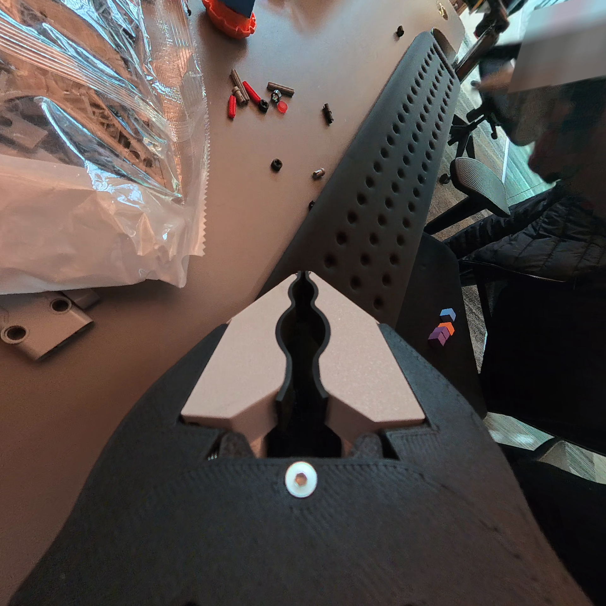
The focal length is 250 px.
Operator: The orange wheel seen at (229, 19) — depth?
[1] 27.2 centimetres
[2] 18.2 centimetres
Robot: 2
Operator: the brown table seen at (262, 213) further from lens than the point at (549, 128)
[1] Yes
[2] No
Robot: 2
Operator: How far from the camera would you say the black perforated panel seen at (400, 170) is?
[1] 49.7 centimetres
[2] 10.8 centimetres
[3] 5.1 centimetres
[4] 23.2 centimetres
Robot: 4
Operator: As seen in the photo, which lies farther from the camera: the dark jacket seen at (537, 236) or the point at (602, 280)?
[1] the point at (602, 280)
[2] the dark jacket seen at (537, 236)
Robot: 2
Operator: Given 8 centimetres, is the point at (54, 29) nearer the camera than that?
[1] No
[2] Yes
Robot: 1
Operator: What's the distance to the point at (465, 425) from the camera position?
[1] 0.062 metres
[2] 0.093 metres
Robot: 1
